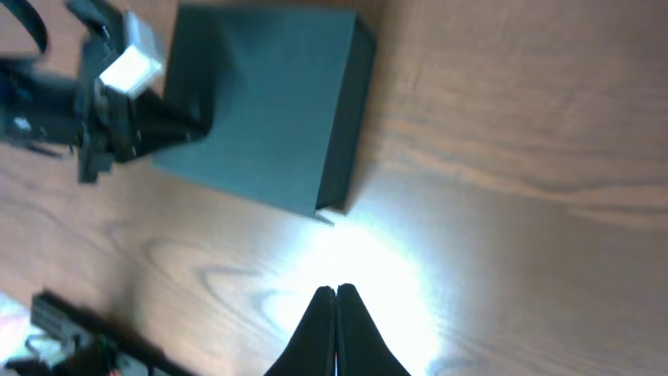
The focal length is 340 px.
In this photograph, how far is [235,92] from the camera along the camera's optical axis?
1.106ft

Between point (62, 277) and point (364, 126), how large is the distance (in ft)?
2.04

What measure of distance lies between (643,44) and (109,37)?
0.42 m

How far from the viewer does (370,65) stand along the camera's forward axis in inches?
14.11

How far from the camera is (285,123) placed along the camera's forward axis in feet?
1.05

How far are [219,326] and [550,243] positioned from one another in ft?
1.42

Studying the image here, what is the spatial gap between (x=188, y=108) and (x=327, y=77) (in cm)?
16.1

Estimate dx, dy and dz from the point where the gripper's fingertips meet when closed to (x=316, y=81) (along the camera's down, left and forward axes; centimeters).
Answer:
(-12.9, 1.2, 21.0)

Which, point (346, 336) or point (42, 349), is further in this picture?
point (42, 349)

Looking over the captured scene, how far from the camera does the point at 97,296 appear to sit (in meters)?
0.58

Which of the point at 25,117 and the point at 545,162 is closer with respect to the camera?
the point at 25,117

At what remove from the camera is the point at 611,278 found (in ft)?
1.01

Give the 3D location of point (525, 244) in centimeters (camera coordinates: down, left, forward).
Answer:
(5.8, -19.2, 33.2)

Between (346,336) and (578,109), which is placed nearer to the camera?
(346,336)

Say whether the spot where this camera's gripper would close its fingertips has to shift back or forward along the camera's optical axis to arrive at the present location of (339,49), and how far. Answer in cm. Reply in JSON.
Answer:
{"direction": "forward", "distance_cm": 20.0}

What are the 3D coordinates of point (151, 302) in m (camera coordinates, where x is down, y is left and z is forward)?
(0.183, 0.282, 0.531)

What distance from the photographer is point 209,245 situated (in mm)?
477

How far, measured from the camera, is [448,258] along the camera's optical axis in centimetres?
36.0

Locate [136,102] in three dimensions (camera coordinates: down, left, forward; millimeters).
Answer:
(-70, 163, 282)

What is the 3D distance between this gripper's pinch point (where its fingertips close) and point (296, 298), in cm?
35.8

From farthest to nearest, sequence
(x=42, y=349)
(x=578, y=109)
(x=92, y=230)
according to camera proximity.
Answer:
(x=42, y=349), (x=92, y=230), (x=578, y=109)

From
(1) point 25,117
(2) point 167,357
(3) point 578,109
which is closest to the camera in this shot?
(1) point 25,117

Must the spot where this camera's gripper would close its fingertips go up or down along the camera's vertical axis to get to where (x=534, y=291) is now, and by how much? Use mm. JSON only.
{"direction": "down", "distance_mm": 70}

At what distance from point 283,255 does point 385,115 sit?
0.705 feet

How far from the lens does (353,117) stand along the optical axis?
1.151 ft

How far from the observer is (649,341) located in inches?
11.93

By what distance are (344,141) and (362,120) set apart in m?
0.05
